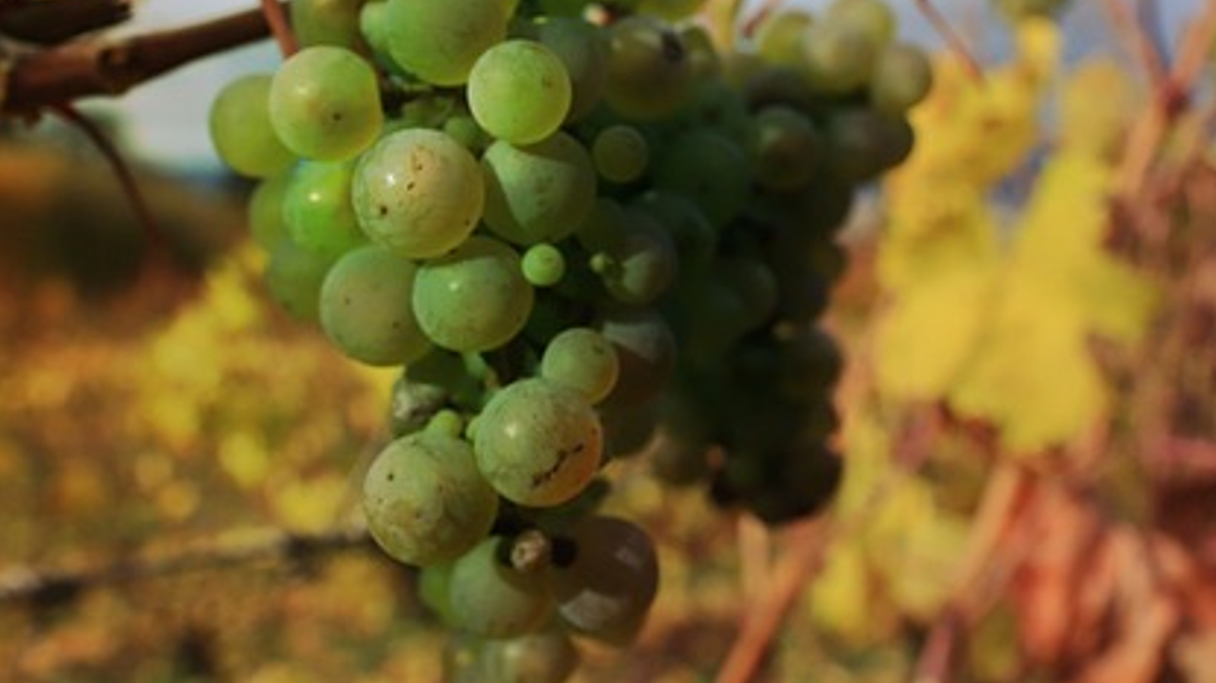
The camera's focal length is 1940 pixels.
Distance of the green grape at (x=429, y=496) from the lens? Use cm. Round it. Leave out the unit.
18
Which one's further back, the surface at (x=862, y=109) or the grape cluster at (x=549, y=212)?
surface at (x=862, y=109)
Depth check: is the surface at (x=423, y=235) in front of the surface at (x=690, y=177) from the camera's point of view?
Yes.
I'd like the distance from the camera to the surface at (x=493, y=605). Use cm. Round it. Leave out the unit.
19
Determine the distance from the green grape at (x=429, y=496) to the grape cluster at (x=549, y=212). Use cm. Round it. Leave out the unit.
3
